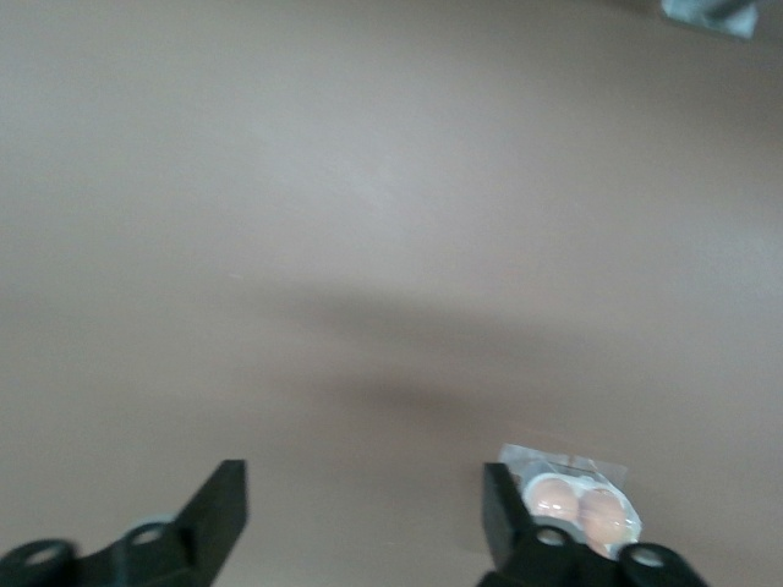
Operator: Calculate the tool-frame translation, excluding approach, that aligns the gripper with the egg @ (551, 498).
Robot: 15.7 centimetres right, 15.1 centimetres down
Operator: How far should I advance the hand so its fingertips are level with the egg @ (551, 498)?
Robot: Approximately 27.0 centimetres
